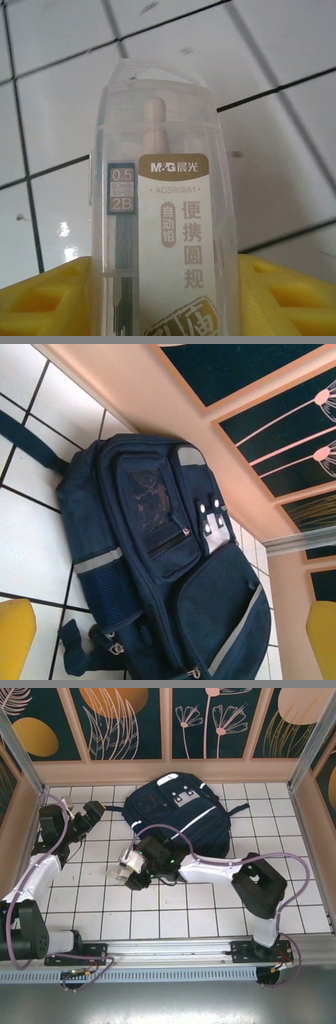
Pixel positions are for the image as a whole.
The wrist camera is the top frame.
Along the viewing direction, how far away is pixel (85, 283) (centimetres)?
About 7.3 centimetres.
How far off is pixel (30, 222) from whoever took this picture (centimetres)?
About 19.4 centimetres.
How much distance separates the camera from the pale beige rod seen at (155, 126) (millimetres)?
About 91 millimetres.
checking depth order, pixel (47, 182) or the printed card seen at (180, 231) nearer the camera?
The printed card seen at (180, 231).
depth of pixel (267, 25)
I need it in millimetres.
About 228 millimetres.
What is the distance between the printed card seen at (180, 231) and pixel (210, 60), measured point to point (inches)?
About 7.2 inches.
